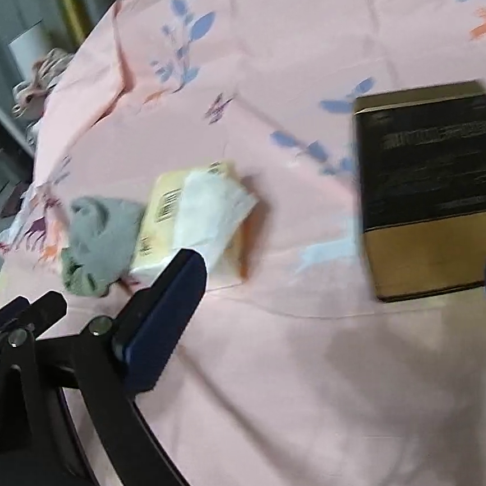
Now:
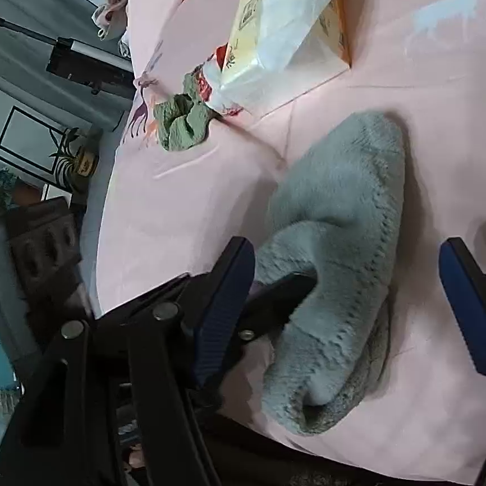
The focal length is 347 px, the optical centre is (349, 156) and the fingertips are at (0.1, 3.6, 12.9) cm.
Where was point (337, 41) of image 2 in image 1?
[236, 257]
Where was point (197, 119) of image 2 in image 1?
[100, 275]
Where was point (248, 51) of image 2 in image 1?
[163, 249]
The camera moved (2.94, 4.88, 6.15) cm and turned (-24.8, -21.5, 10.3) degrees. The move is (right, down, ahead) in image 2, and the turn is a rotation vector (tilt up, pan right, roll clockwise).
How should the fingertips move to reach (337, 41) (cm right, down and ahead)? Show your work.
Match in image 1: (236, 257)
Lens distortion: too large to triangulate
Depth by eye ≈ 24.0 cm
Right of the camera ≈ -0.8 cm
Down from the camera ≈ -8.3 cm
From the fingertips = (right, down, depth) − fingertips = (-0.8, -8.3, 24.0) − (0.1, 3.6, 12.9) = (-0.9, -11.9, 11.1) cm
Between the fingers? no
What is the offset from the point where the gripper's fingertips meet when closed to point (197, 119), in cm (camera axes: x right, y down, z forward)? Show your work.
Match in image 1: (100, 275)
Lens distortion: too large to triangulate
Depth by eye ≈ 31.1 cm
Right of the camera ≈ -14.7 cm
Down from the camera ≈ -3.6 cm
From the fingertips = (right, down, depth) − fingertips = (-14.7, -3.6, 31.1) − (0.1, 3.6, 12.9) = (-14.8, -7.2, 18.2) cm
Between the fingers? no
